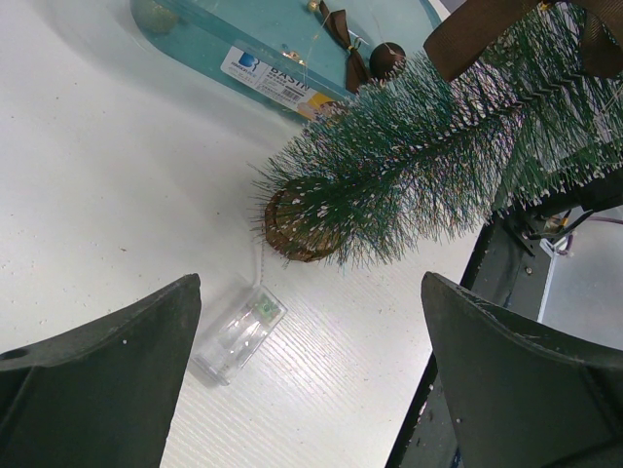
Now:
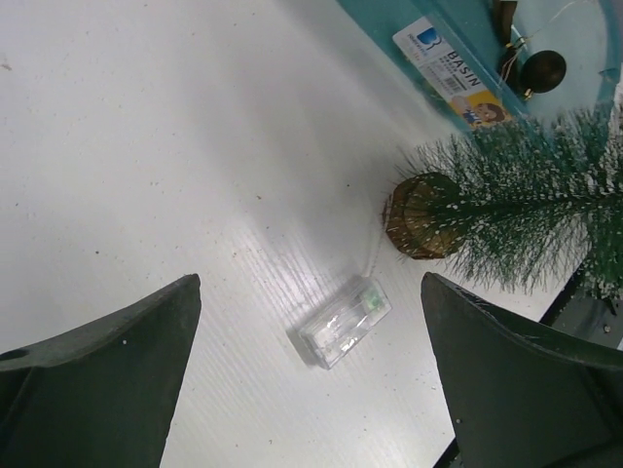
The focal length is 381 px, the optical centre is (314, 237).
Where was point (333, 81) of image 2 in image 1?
[177, 123]
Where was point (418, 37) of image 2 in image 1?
[240, 63]
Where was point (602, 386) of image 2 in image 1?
on the gripper
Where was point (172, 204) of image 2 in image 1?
[27, 281]
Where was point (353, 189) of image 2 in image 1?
[225, 215]
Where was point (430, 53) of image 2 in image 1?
[257, 73]
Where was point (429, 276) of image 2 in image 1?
on the gripper
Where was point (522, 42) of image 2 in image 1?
[360, 41]
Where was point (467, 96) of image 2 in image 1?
[307, 100]
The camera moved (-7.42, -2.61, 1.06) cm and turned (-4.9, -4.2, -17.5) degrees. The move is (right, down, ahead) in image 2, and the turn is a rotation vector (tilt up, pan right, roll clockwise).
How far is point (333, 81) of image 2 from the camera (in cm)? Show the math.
Same point in image 1: (177, 123)
Lens distortion: small
Without the rotation = (177, 123) rotated by (4.9, 4.2, 17.5) degrees = (249, 57)
Shift in x = 249 - 333 = -84 px
Pixels from centre = 249 - 314 = -65 px
Depth = (focal length · move right - pixels from centre · move ahead) / shift = (381 · (-7.42) - (-65) · 1.06) / (-84) = (-2827.02 - (-68.9)) / (-84) = -2758.12 / (-84) = 32.8 cm
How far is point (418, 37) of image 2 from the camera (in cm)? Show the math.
Same point in image 1: (240, 63)
Lens distortion: small
Without the rotation = (240, 63) rotated by (4.9, 4.2, 17.5) degrees = (328, 13)
Shift in x = 328 - 418 = -90 px
Pixels from centre = 328 - 314 = 14 px
Depth = (focal length · move right - pixels from centre · move ahead) / shift = (381 · (-7.42) - 14 · 1.06) / (-90) = (-2827.02 - 14.84) / (-90) = -2841.86 / (-90) = 31.6 cm
